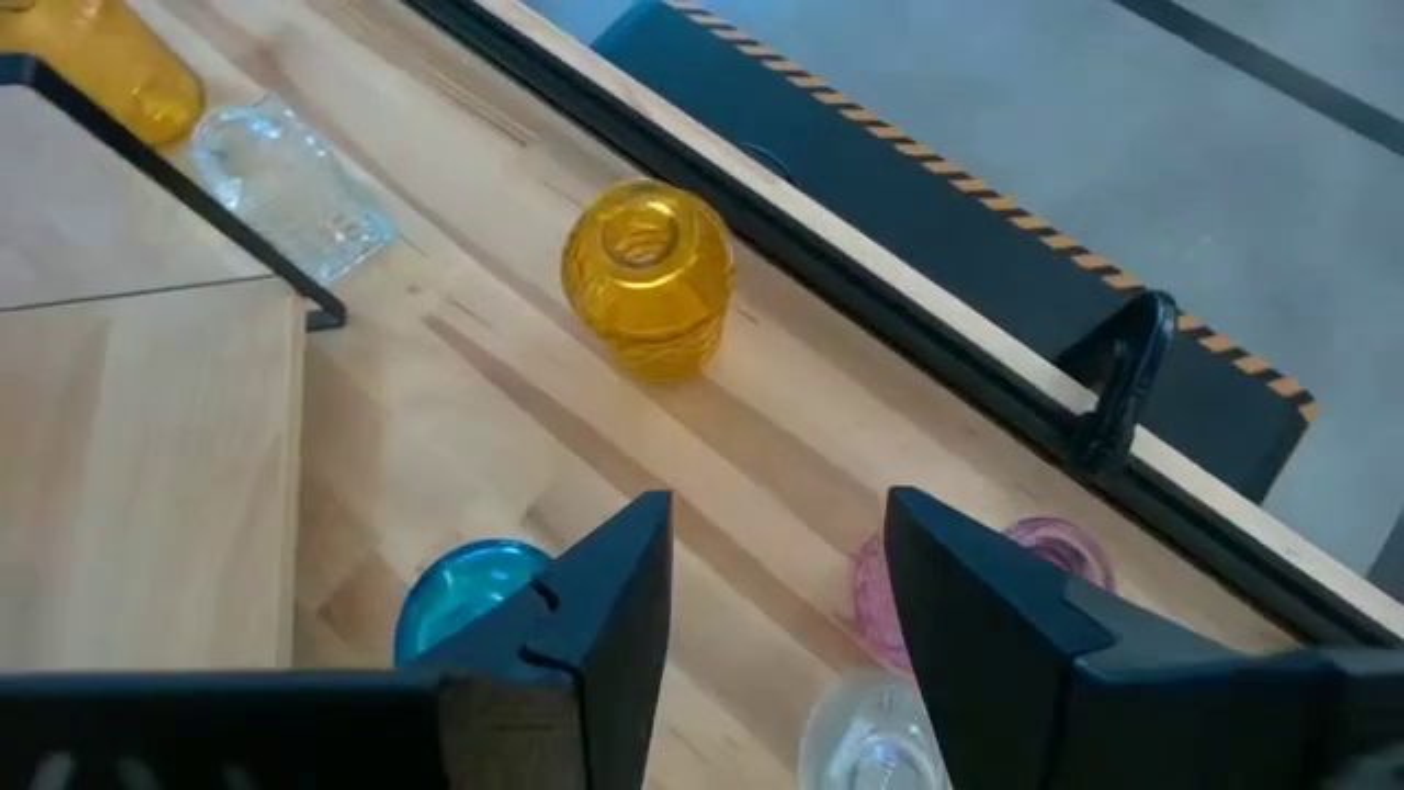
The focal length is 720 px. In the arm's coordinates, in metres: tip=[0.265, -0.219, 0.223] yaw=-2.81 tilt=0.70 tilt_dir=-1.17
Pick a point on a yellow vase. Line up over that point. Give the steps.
Yellow vase: at (646, 262)
Going straight down, the gripper lands at: (767, 606)
Offset right in the picture ≈ -0.046 m
Offset up in the picture ≈ 0.122 m
Picture right, in the arm's axes = (cos(yaw), sin(yaw)) = (cos(-2.81), sin(-2.81)) = (-0.946, -0.326)
Picture up, in the arm's axes = (-sin(yaw), cos(yaw)) = (0.326, -0.946)
Move = offset right × picture right + offset up × picture up = -0.046 × (-0.946, -0.326) + 0.122 × (0.326, -0.946) = (0.083, -0.100) m
Goal = tip + move = (0.265, -0.219) + (0.083, -0.100) = (0.348, -0.319) m
Distance to move = √(0.083² + (-0.100)²) = 0.130 m
Already lined up (within 0.02 m)? 0.130 ≥ 0.02, so no
